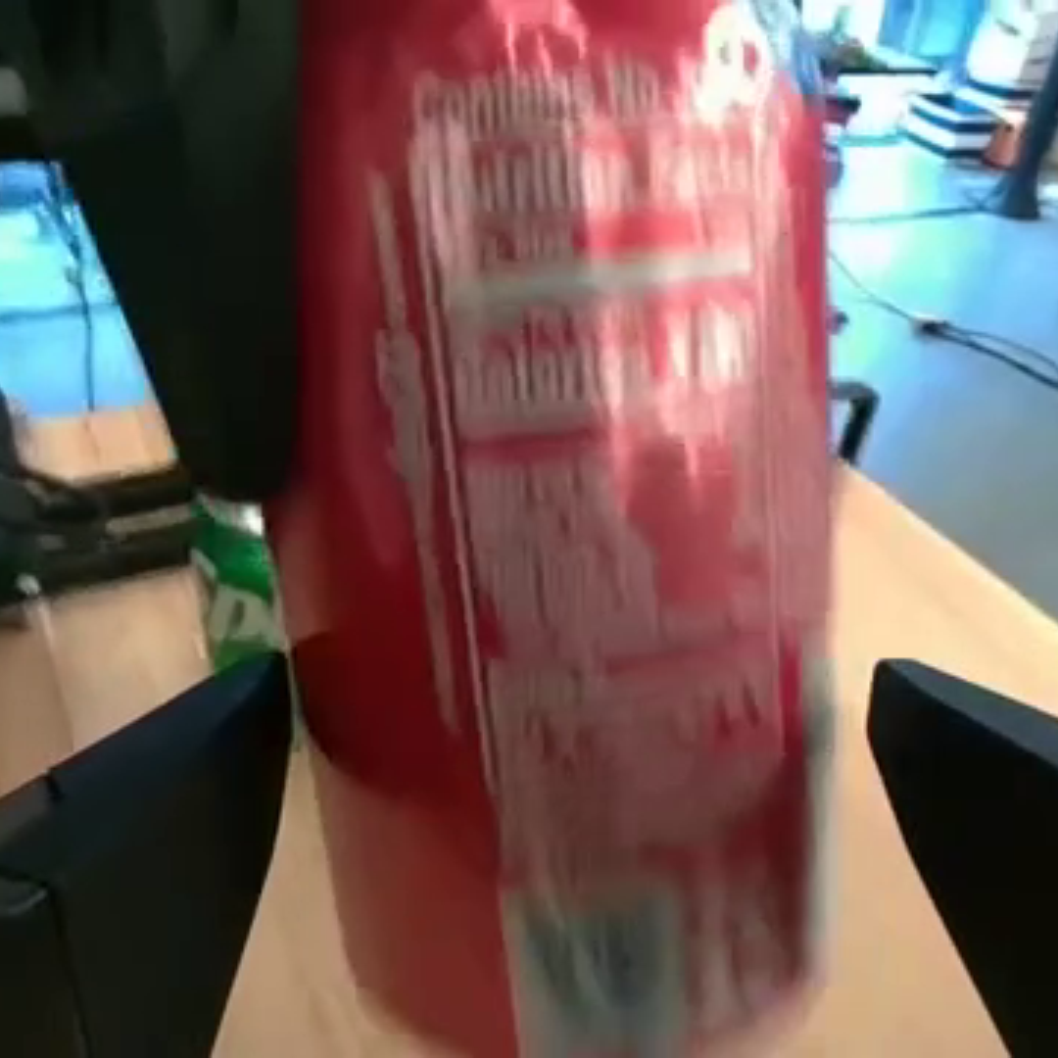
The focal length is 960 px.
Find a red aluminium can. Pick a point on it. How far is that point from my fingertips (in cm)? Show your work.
Where the fingertips would meet: at (608, 690), depth ≈ 10.9 cm
Red aluminium can: at (551, 512), depth ≈ 8.2 cm
Forward = object depth - fingertip depth = 8.2 - 10.9 = -2.7 cm
Right of the fingertips ≈ -0.7 cm
Down from the fingertips ≈ -2.0 cm
Distance = √(forward² + right² + down²) = √((-2.7)² + (-0.7)² + (-2.0)²) = 3.4 cm
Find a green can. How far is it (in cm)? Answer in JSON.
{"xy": [233, 562], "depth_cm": 35.6}
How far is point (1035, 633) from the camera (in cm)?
29.7
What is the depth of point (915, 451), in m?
2.392
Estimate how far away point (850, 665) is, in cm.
28.0
